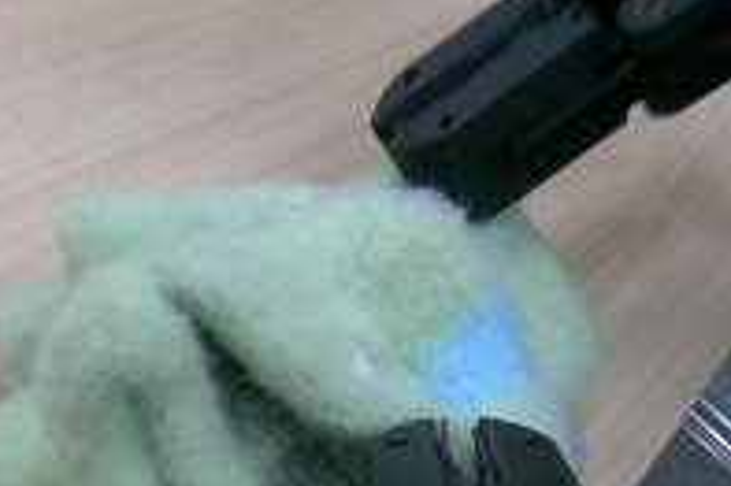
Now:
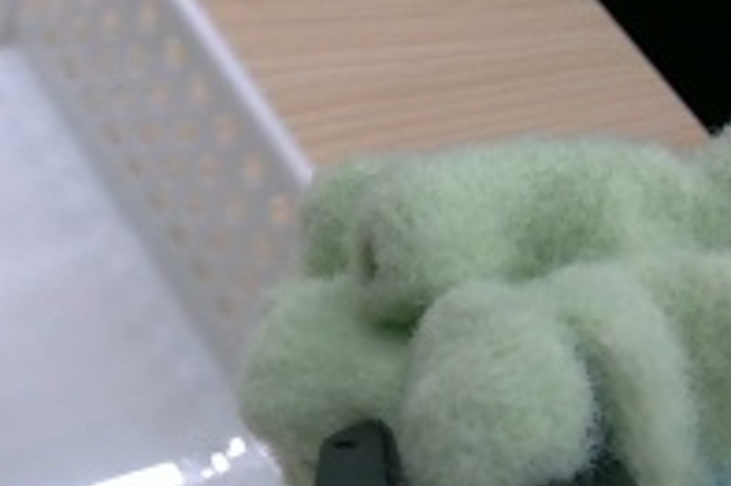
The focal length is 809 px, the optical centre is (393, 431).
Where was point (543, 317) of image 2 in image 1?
moved
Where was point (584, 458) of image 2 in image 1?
moved
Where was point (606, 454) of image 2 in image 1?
moved
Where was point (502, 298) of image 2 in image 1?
moved
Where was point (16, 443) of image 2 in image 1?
out of view
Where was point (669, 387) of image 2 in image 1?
moved
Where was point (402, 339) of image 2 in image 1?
moved
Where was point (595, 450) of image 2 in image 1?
moved
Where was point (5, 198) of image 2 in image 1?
out of view
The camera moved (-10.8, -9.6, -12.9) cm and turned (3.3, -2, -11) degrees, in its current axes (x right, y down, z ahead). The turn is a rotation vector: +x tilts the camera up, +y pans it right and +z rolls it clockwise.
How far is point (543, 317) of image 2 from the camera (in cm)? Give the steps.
Match in image 1: it moved, so can't triangulate
Estimated depth: about 8.9 cm
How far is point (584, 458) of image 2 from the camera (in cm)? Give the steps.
Match in image 1: it moved, so can't triangulate
Estimated depth: about 9.0 cm
